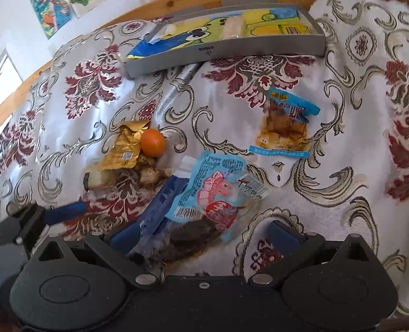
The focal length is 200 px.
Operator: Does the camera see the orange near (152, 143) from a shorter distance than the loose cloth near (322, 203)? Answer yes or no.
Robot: no
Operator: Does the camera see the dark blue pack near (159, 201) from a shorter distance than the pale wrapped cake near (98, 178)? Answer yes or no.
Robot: yes
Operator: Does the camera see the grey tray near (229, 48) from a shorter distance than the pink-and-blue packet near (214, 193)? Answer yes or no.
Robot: no
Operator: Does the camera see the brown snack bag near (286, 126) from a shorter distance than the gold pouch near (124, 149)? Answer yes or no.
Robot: yes
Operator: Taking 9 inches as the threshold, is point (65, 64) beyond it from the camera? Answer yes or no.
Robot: yes
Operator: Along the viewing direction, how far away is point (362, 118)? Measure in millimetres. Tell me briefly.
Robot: The distance between the lens and point (362, 118) is 168 millimetres.
